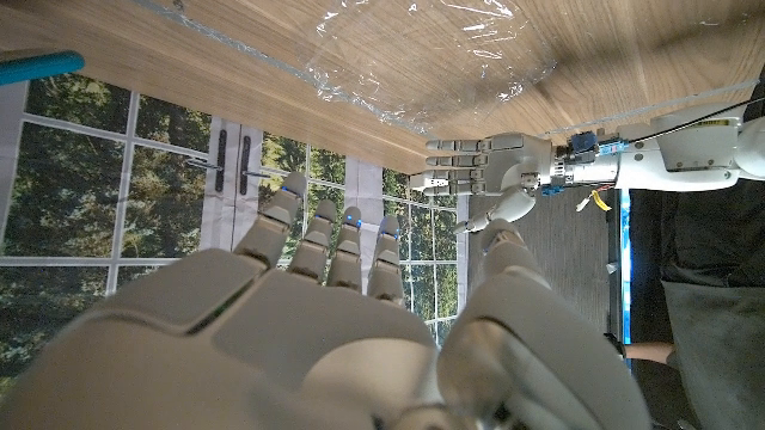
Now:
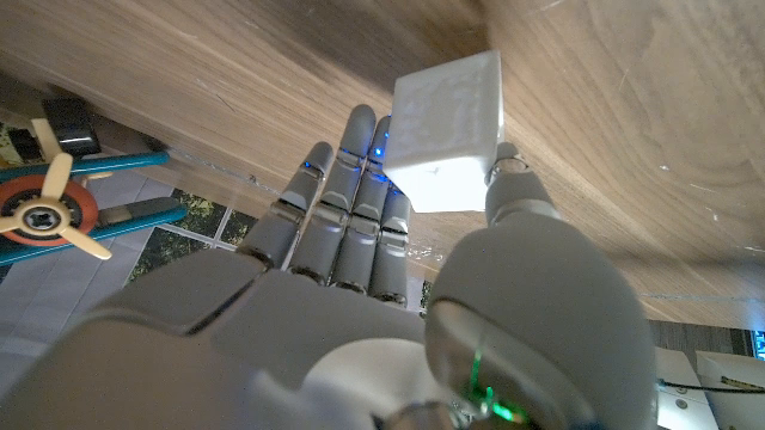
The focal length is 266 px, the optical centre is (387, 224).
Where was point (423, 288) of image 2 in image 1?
[383, 177]
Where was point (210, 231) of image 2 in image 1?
[118, 125]
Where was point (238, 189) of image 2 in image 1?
[147, 39]
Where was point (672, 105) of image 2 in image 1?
out of view
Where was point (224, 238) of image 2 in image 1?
[141, 133]
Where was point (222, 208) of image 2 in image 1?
[125, 92]
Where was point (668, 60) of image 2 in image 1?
out of view
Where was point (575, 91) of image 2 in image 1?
out of view
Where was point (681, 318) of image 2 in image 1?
hidden
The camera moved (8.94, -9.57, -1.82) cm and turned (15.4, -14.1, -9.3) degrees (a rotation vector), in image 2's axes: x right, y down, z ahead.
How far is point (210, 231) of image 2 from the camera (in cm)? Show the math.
Same point in image 1: (118, 125)
Lens distortion: small, but non-square pixels can throw off triangulation
Depth ≈ 61.3 cm
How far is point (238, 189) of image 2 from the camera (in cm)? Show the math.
Same point in image 1: (147, 39)
Lens distortion: small, but non-square pixels can throw off triangulation
Depth ≈ 48.1 cm
